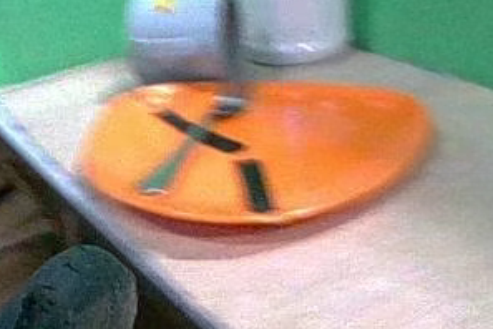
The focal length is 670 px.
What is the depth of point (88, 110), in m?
0.514
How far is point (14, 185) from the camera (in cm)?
80.8
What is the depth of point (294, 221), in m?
0.361
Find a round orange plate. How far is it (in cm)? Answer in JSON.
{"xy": [286, 180], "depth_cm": 39.2}
